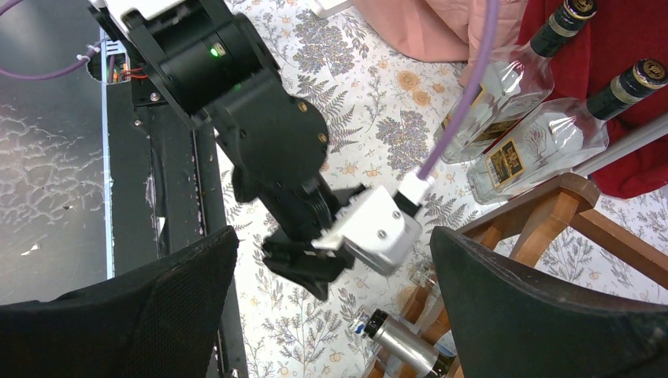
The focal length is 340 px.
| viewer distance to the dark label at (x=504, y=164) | 440 millimetres |
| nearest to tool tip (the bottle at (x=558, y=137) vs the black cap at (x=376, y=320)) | the black cap |
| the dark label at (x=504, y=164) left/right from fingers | 217 millimetres to the right |
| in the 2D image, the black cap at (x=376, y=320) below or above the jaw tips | below |
